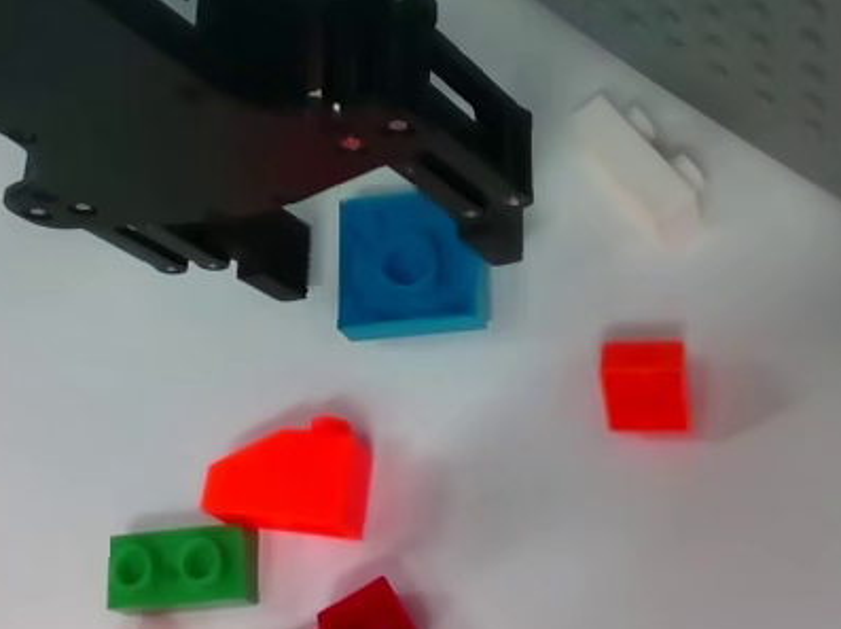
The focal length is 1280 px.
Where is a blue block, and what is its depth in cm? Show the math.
Location: (414, 278)
Opposite edges: (339, 270), (478, 258)
Apparent span = √((478 - 339)² + (270 - 258)²) = 140 px
True span ≈ 3.2 cm
Depth = focal length · true span / apparent span = 1280 · 3.2 / 140 = 29.3 cm
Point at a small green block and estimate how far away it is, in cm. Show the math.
Location: (183, 568)
Opposite edges: (108, 574), (256, 562)
Apparent span = √((256 - 108)² + (574 - 562)²) = 148 px
True span ≈ 3.3 cm
Depth = focal length · true span / apparent span = 1280 · 3.3 / 148 = 28.5 cm
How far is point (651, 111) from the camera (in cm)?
28.8
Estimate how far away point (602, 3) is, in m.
0.27
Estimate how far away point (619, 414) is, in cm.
25.7
